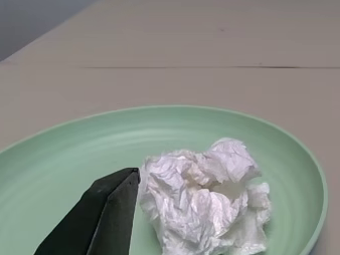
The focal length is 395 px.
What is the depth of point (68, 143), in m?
0.27
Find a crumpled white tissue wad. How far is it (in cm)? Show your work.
Pixel: (202, 214)
Endpoints: (192, 151), (220, 254)
Apparent size = √((220 − 192)² + (254 − 151)²) = 107 px
True size ≈ 4.5 cm
Depth = focal length × true size / apparent size = 395 × 4.5 / 107 = 16.6 cm
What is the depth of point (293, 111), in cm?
33.6
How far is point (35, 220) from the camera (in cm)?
21.0
